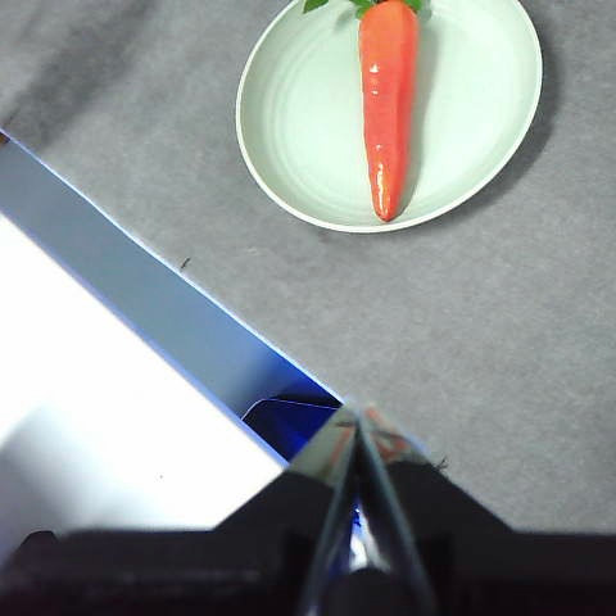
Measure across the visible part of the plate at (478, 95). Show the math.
True span ≈ 19.4 cm
Edge pixels: (235, 116), (534, 116)
Span in the image = 534 - 235 = 299 px
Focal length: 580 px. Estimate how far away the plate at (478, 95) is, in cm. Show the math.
Depth = focal length · true span / span in the image = 580 · 19.4 / 299 = 37.6 cm
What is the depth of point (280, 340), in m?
0.368
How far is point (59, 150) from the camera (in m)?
0.452
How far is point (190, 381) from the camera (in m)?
0.389
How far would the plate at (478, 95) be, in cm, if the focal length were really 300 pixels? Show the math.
Depth = focal length · true span / span in the image = 300 · 19.4 / 299 = 19.5 cm
